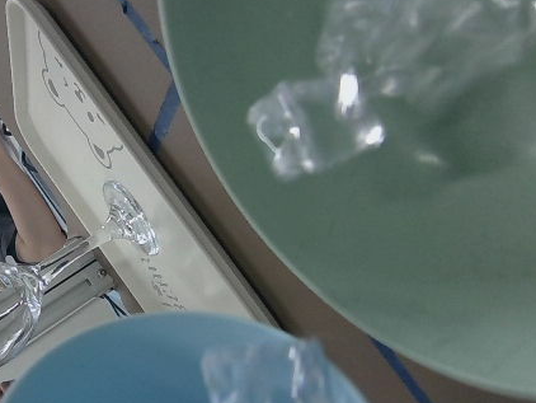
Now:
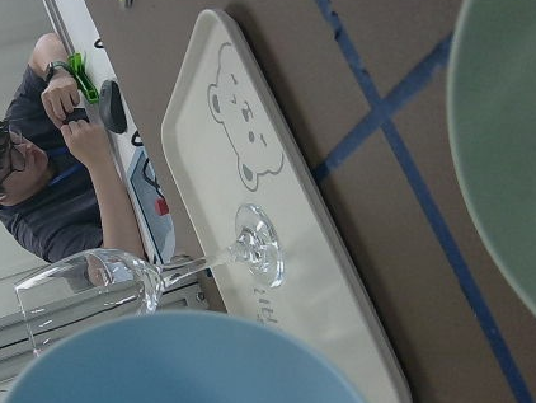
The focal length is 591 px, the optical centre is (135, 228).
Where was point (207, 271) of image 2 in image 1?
[98, 249]
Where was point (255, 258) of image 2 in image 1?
[130, 232]
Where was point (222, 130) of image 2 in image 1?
[66, 113]
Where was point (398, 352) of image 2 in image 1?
[262, 300]
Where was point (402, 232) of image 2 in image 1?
hidden
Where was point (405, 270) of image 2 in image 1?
[244, 224]
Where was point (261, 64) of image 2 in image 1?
[75, 44]
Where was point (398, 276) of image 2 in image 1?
[241, 231]
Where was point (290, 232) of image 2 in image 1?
[149, 202]
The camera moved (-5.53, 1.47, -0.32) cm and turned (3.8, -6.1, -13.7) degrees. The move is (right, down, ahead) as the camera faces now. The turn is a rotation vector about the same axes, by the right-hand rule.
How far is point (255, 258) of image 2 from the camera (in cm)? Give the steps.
In image 1: (130, 232)
Lens distortion: small
Without the rotation = (130, 232) rotated by (-3.8, 6.1, 13.7) degrees = (187, 277)
Disparity in x = 187 − 255 = -68 px
Pixels from centre = 187 − 135 = 52 px
Depth = (focal length × move right − pixels from centre × move ahead) / disparity = (591 × (-5.53) − 52 × (-0.32)) / (-68) = (-3268.23 − (-16.64)) / (-68) = -3251.59 / (-68) = 47.8 cm
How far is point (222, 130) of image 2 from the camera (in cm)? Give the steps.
In image 1: (66, 113)
Lens distortion: small
Without the rotation = (66, 113) rotated by (-3.8, 6.1, 13.7) degrees = (153, 148)
Disparity in x = 153 − 222 = -69 px
Pixels from centre = 153 − 135 = 18 px
Depth = (focal length × move right − pixels from centre × move ahead) / disparity = (591 × (-5.53) − 18 × (-0.32)) / (-69) = (-3268.23 − (-5.76)) / (-69) = -3262.47 / (-69) = 47.3 cm
